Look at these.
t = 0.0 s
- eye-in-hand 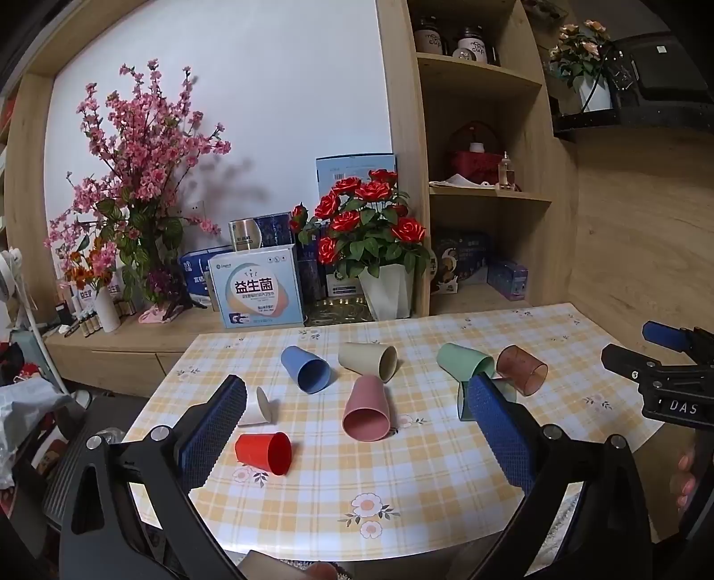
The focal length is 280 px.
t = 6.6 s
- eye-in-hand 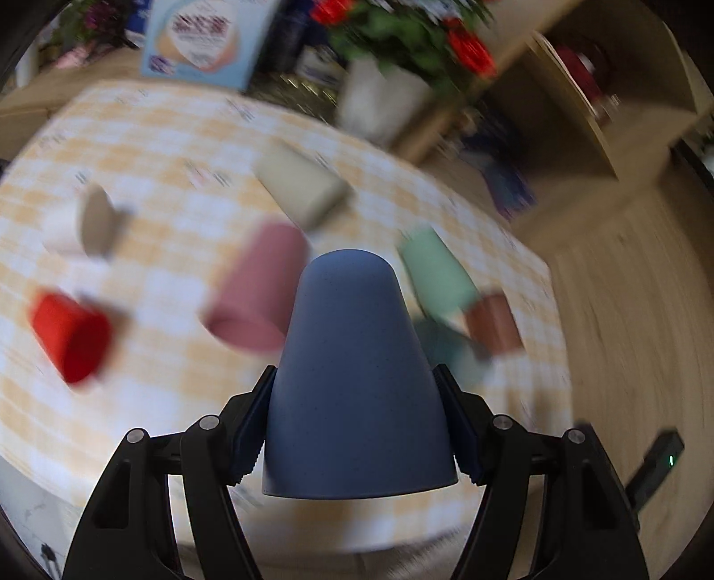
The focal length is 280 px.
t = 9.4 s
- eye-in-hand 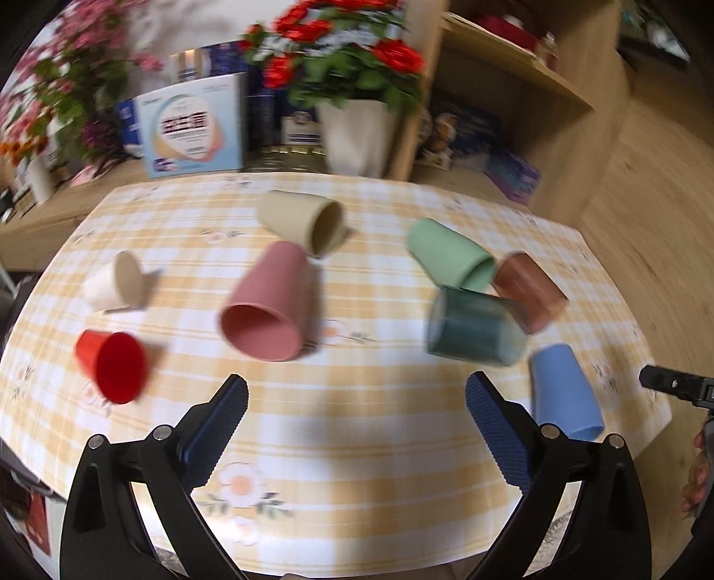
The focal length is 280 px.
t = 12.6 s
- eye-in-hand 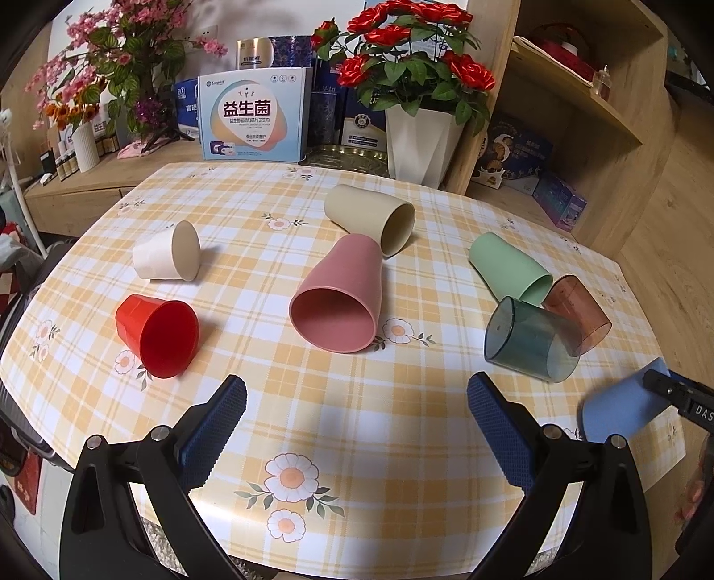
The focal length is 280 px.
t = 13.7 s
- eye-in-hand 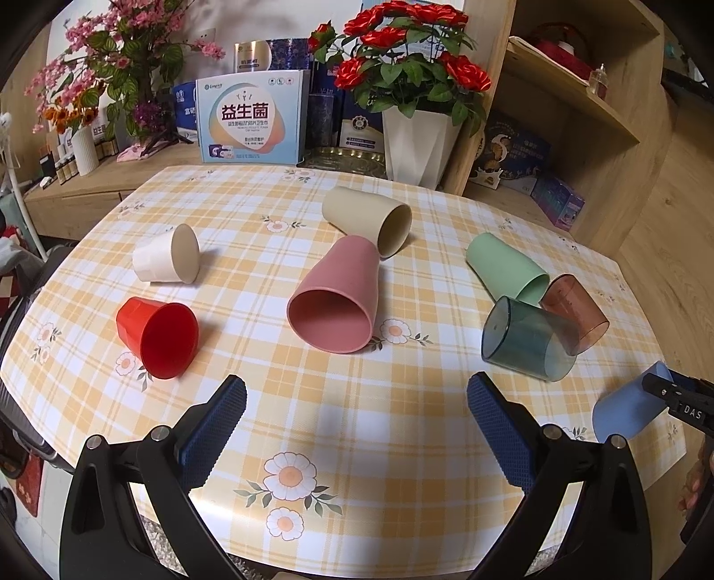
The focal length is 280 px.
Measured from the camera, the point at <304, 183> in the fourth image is 44.9 centimeters away.
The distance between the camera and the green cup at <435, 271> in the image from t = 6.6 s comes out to 30.5 centimeters.
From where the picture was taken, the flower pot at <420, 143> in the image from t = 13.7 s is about 45.5 centimeters away.
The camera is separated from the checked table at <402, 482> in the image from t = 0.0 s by 30.9 centimeters.
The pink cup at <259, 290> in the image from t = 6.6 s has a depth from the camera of 18.4 centimeters.
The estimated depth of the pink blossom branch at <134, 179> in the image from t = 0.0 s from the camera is 66.2 centimeters.
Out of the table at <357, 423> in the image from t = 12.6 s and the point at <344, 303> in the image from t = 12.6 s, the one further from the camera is the point at <344, 303> in the image from t = 12.6 s.
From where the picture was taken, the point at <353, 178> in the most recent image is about 50.3 centimeters away.
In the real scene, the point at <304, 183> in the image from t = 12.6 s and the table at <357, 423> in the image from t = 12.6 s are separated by 40.0 centimeters, point to point.
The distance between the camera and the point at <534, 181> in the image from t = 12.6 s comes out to 68.5 centimeters.
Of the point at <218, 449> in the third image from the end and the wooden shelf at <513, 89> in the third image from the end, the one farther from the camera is the wooden shelf at <513, 89> in the third image from the end.
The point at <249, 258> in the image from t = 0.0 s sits 75.8 centimeters from the camera.
